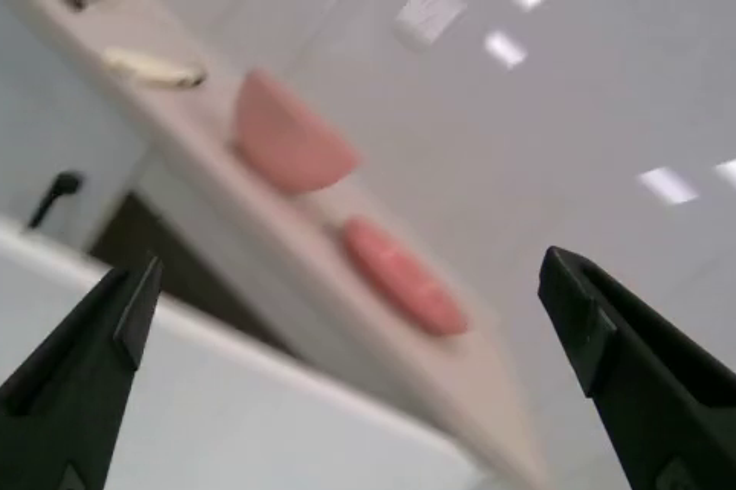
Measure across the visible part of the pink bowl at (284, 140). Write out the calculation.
Actual span ≈ 12.0 cm
Edges: (238, 101), (332, 182)
Apparent span = √((332 - 238)² + (182 - 101)²) = 124 px
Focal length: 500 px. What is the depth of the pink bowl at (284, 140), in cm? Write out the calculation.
Distance = focal length × actual span / apparent span = 500 × 12.0 / 124 = 48.4 cm
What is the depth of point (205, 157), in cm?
40.9
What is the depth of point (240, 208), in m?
0.40
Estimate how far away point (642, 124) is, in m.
0.82
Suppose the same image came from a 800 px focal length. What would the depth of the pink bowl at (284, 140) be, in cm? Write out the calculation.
Distance = focal length × actual span / apparent span = 800 × 12.0 / 124 = 77.4 cm
